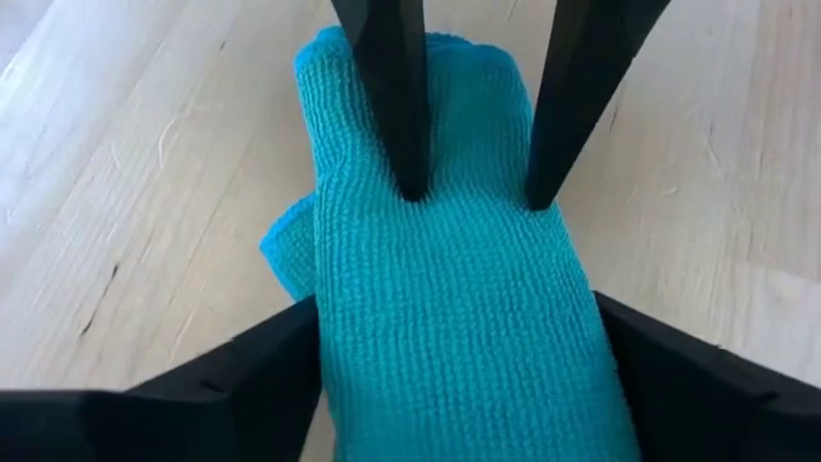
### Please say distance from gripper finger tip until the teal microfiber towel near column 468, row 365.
3.2 cm from the fingertips.

